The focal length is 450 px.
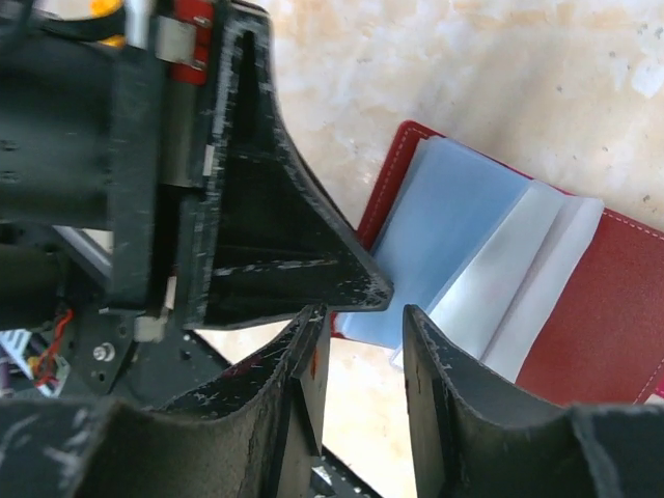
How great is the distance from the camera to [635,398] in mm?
183

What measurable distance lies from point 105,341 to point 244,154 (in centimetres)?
25.9

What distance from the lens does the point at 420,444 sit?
0.324 feet

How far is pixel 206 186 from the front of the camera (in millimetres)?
130

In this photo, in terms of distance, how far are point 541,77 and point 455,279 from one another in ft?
0.361

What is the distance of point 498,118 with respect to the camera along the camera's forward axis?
216 millimetres

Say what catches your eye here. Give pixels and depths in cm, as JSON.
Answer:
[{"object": "dark red card holder", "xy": [630, 311], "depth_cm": 18.3}]

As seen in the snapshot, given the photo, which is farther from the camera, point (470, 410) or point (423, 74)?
point (423, 74)

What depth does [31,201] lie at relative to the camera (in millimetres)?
129

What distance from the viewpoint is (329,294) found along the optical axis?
0.585 ft

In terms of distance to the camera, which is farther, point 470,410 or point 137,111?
point 137,111

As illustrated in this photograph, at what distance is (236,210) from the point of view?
14.9cm

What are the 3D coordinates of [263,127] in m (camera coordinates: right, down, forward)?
(-0.019, -0.035, 0.130)

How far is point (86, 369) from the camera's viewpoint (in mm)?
346

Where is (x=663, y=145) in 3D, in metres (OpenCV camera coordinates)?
(0.144, -0.045, 0.181)

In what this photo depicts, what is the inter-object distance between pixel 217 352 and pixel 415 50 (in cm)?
22.0

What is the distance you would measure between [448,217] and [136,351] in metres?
0.253

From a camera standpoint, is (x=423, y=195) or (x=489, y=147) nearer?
(x=423, y=195)
